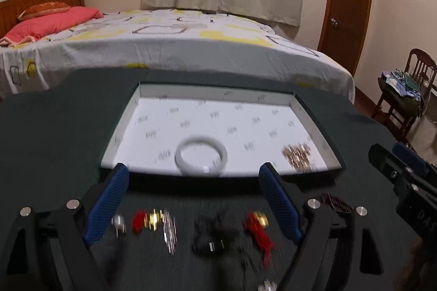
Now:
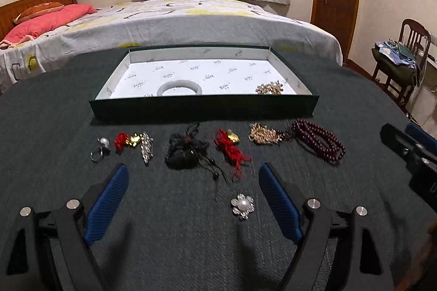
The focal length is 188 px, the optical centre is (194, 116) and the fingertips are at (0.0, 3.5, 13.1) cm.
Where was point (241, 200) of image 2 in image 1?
[267, 286]
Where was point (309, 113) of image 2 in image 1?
[332, 180]
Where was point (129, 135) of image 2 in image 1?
[147, 211]
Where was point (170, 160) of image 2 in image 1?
[196, 246]
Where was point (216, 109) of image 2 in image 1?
[244, 182]
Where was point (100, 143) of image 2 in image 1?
[115, 225]
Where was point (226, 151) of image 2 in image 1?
[255, 237]
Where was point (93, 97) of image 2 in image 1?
[100, 155]
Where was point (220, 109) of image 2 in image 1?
[248, 183]
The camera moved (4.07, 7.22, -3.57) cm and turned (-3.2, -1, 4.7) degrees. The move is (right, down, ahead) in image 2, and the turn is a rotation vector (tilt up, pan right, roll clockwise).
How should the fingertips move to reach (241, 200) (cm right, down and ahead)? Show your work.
In image 1: (267, 286)
Lens distortion: too large to triangulate
Estimated depth: about 15.0 cm
Right of the camera: about 4.1 cm
Down from the camera: about 7.4 cm
From the fingertips = (right, down, depth) - fingertips = (4.1, 7.4, 15.0) - (0.0, 3.5, 13.1) = (4.1, 3.9, 1.9) cm
Is that point where the fingertips would close? no
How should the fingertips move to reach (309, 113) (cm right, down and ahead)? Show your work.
In image 1: (332, 180)
Lens distortion: too large to triangulate
Estimated depth: about 25.0 cm
Right of the camera: about 17.8 cm
Down from the camera: about -0.6 cm
From the fingertips = (right, down, depth) - fingertips = (17.8, -0.6, 25.0) - (0.0, 3.5, 13.1) = (17.8, -4.1, 11.9) cm
Is that point where the fingertips would close? no
